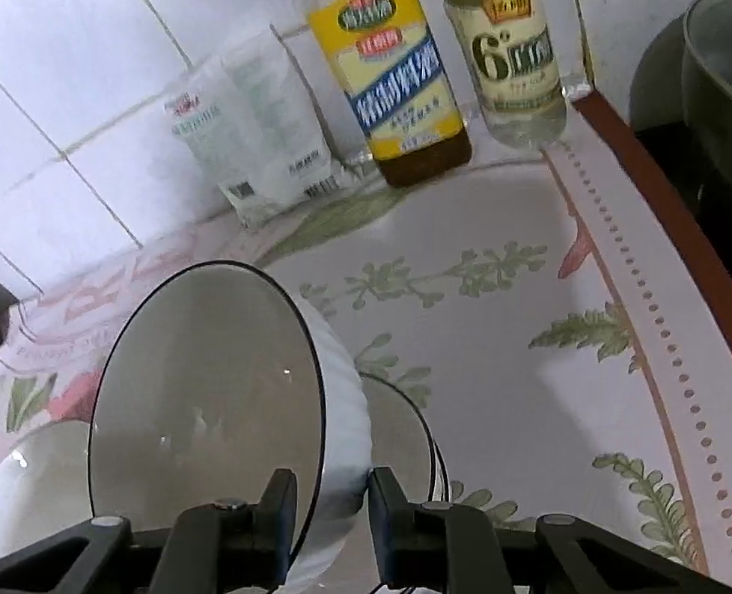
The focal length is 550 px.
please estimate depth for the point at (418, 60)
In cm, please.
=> I'd estimate 35.8 cm.
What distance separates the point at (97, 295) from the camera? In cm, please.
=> The depth is 51.2 cm.
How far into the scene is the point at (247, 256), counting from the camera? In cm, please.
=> Depth: 45.2 cm.
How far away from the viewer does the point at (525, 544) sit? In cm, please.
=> Approximately 8.6 cm.
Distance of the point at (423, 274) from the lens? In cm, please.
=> Around 37.2 cm.
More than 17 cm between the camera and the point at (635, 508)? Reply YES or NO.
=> YES
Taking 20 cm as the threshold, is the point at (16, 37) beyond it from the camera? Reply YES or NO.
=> YES
